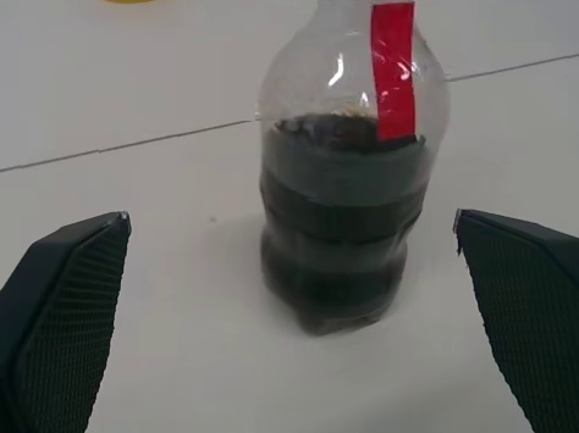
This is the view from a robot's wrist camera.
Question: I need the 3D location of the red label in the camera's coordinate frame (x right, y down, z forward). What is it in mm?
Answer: (38, -45, 130)

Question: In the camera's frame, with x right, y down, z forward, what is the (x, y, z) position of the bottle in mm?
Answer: (30, -25, 143)

